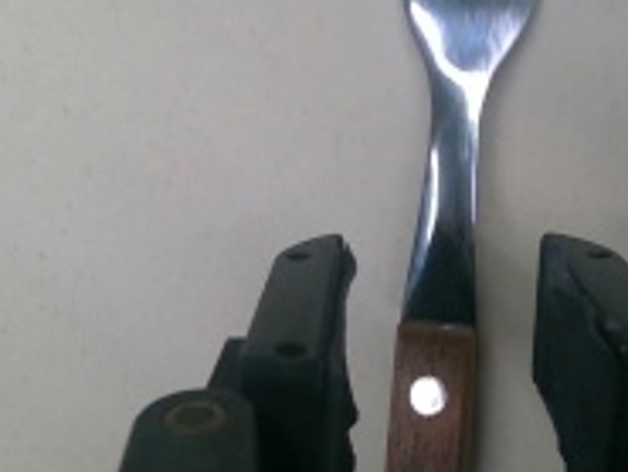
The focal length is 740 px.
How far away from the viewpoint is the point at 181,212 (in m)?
0.146

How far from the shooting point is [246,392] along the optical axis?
73 mm

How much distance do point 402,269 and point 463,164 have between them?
0.073 feet

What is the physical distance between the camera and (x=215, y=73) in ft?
0.462

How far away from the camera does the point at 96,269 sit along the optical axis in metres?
0.153

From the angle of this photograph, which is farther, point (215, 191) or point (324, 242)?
point (215, 191)

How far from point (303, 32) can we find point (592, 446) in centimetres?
8.9

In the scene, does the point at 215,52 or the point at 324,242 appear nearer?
the point at 324,242

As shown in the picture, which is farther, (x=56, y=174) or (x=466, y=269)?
(x=56, y=174)

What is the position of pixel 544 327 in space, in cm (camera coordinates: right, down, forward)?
(3.0, 1.2, 9.2)

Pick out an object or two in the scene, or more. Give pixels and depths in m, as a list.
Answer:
- fork [442, 266]: 0.125 m

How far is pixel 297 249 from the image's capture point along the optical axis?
99 millimetres

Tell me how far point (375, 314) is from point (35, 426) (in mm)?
80

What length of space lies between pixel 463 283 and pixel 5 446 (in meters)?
0.108

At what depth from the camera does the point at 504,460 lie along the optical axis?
13.0cm

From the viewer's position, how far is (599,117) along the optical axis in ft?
0.390

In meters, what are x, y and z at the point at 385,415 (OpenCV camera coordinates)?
(0.014, 0.034, 0.136)

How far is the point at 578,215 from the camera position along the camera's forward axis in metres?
0.122
